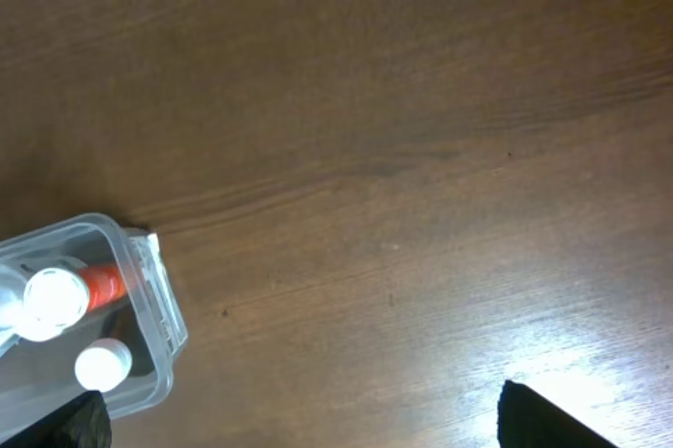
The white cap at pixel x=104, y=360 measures 3 cm across.
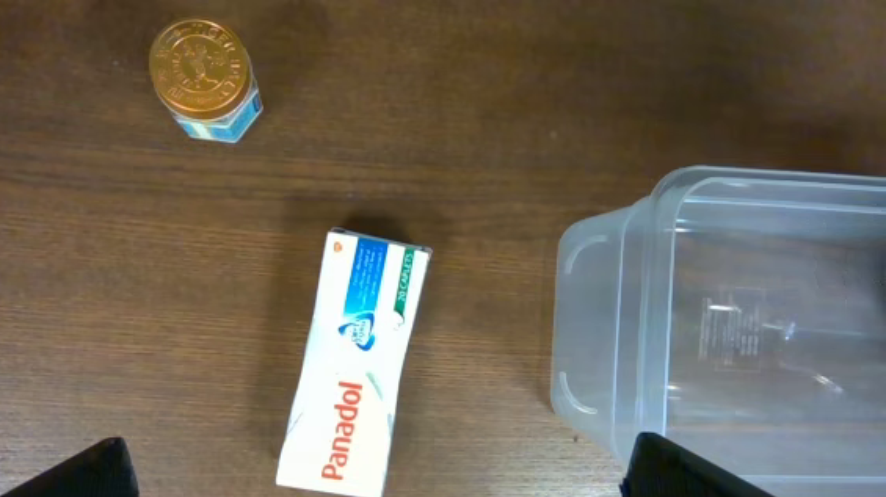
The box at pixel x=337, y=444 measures 4 cm across.
